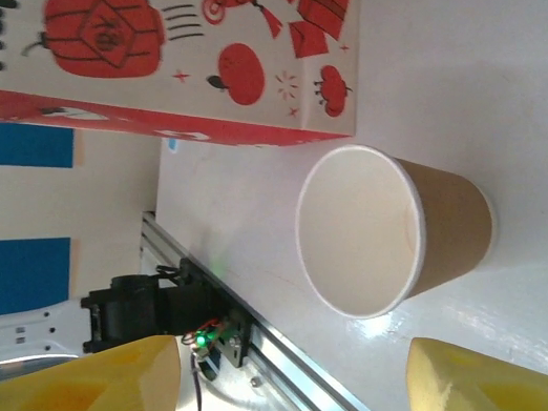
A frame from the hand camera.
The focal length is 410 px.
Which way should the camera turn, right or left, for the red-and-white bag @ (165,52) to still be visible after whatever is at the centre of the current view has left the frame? Left.
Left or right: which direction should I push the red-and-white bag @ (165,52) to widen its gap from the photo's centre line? Left.
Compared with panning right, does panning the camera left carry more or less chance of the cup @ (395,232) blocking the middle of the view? Less.
